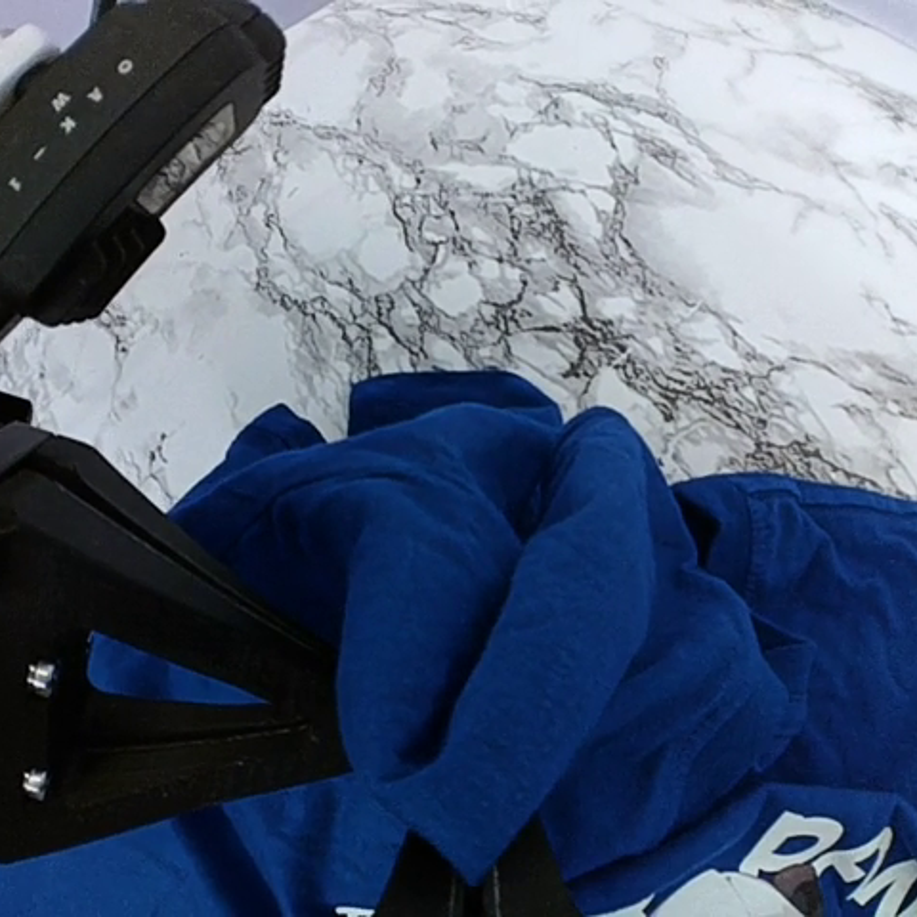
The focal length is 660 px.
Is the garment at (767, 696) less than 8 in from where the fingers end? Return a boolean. true
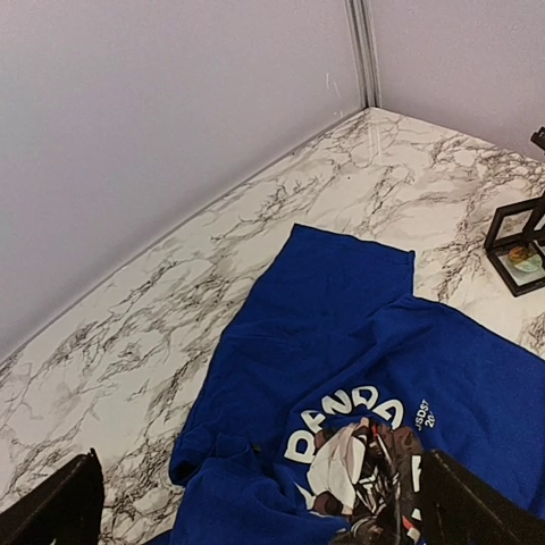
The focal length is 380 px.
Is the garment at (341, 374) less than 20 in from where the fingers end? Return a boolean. true
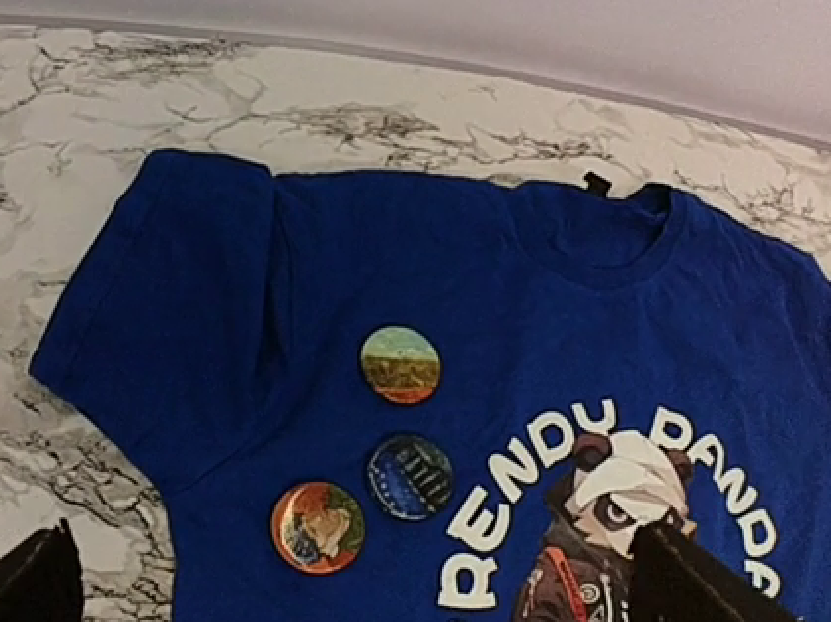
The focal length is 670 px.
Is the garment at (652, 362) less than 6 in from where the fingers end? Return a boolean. false
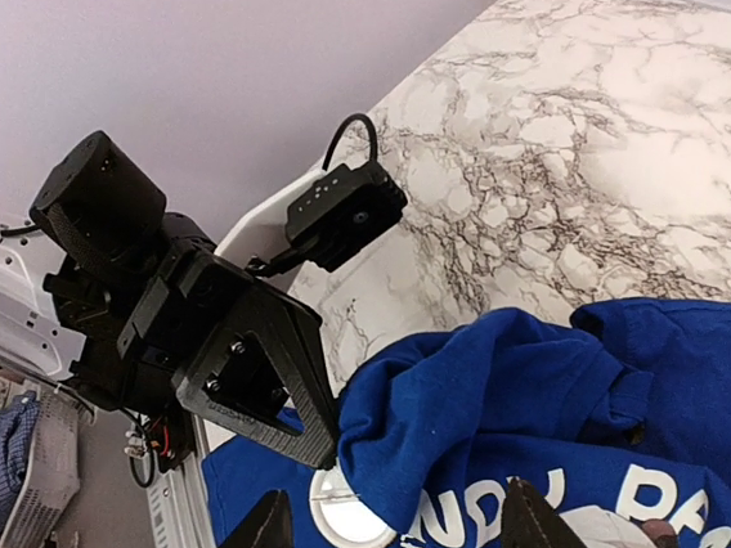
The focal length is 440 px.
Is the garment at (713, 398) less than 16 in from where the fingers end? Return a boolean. true
